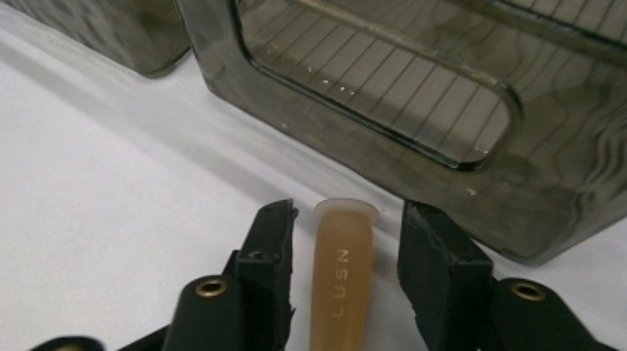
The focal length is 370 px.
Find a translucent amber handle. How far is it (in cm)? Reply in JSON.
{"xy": [340, 303], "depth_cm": 10.3}
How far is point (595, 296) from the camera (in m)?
0.11
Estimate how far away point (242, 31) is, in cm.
11.4
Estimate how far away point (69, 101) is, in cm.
16.4
